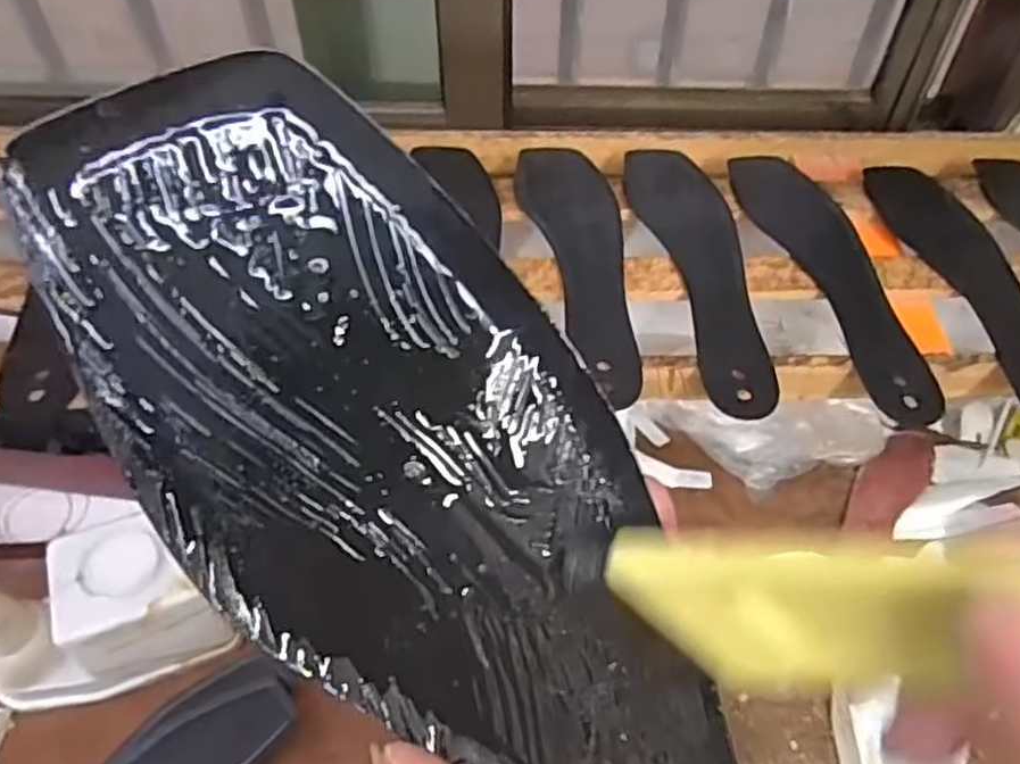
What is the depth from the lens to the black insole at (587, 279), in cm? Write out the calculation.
Opposite edges: (534, 148), (630, 407)
Physical span across the line of sight ≈ 20.3 cm
Span in pixels = √((630 − 534)² + (407 − 148)²) = 276 px
Focal length ≈ 800 px
Distance from the camera = focal length × physical span / span in pixels = 800 × 20.3 / 276 = 58.8 cm
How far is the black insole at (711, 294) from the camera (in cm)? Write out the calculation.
Opposite edges: (656, 150), (765, 416)
Physical span across the line of sight ≈ 21.4 cm
Span in pixels = √((765 − 656)² + (416 − 150)²) = 287 px
Distance from the camera = focal length × physical span / span in pixels = 800 × 21.4 / 287 = 59.7 cm
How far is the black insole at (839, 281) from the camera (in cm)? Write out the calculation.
Opposite edges: (756, 157), (937, 422)
Physical span across the line of sight ≈ 23.9 cm
Span in pixels = √((937 − 756)² + (422 − 157)²) = 321 px
Distance from the camera = focal length × physical span / span in pixels = 800 × 23.9 / 321 = 59.6 cm
